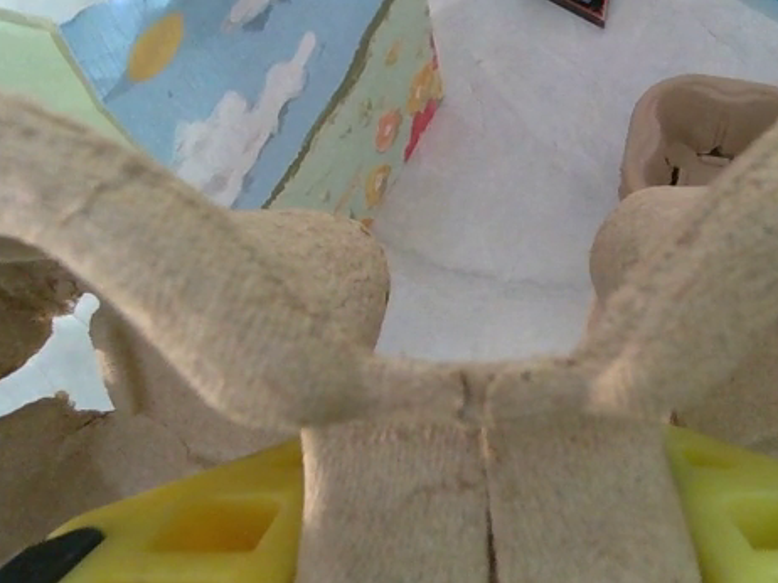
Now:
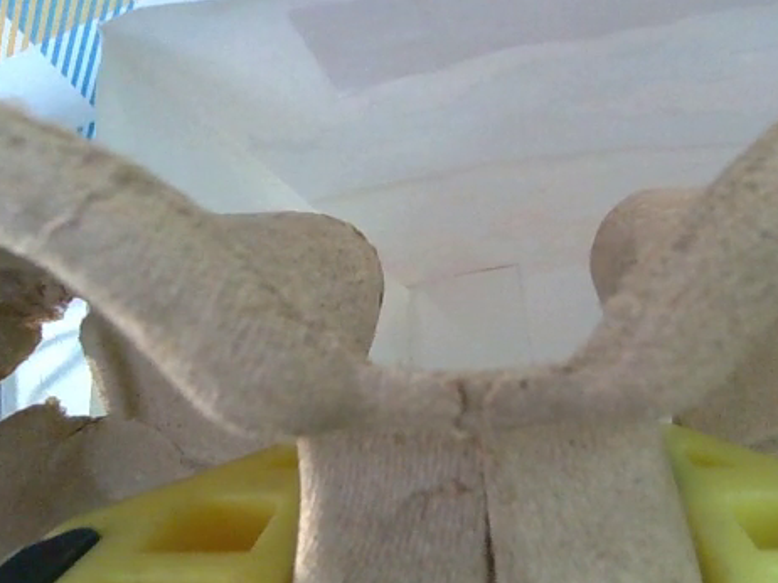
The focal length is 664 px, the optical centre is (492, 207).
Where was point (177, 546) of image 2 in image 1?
on the gripper
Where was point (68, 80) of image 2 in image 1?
out of view
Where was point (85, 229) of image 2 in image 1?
moved
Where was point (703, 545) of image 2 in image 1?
on the gripper
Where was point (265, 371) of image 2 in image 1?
moved
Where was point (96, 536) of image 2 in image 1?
on the gripper
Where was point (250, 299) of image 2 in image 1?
moved
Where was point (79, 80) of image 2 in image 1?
out of view
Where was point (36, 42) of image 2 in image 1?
out of view
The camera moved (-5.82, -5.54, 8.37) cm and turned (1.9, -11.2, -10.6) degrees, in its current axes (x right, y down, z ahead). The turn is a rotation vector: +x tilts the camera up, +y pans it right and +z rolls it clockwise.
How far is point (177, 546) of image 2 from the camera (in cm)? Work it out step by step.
In image 1: it moves with the camera, so can't triangulate
Depth by eye ≈ 6.7 cm
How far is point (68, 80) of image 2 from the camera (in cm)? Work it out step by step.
In image 1: out of view, so can't triangulate
Depth by eye ≈ 57.4 cm
